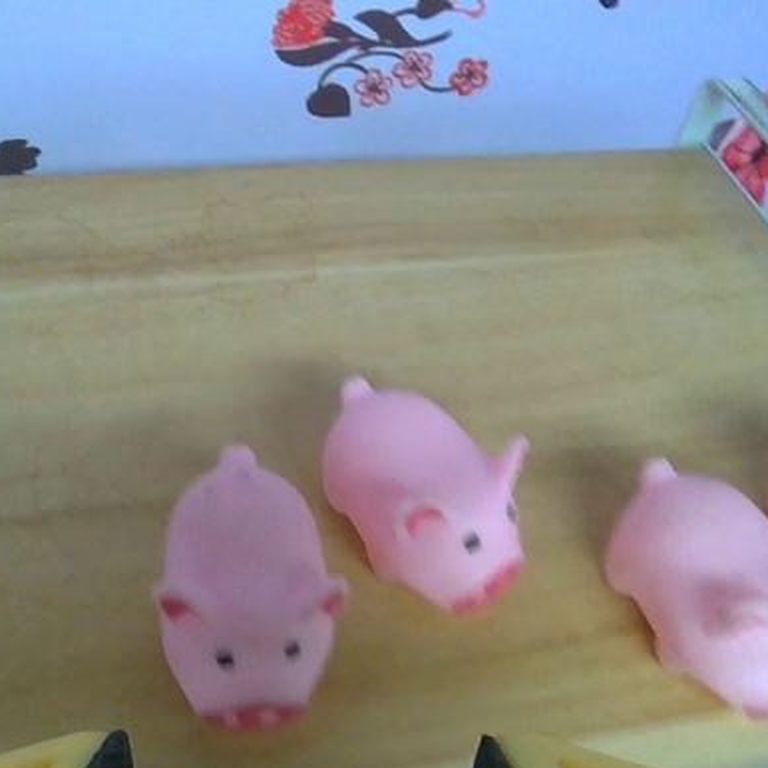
What is the distance between the small rounded pink plastic pig at <249, 601> and the pink pig toy at <426, 498>, measured point to point, in inches? Just the number.
1.5

Is the pink pig toy at <426, 498>'s width bigger than 1 inch? Write 1 for yes and 0 for no.
1

Quick check: the small rounded pink plastic pig at <249, 601> wider than 0.56 inches? Write 1 for yes and 0 for no.
1

In the real world, how long is the small rounded pink plastic pig at <249, 601>, in inches? Just the number.
1.8

At what distance from the camera does the pink pig toy at <426, 498> appear, in inches? Just the number.
5.6

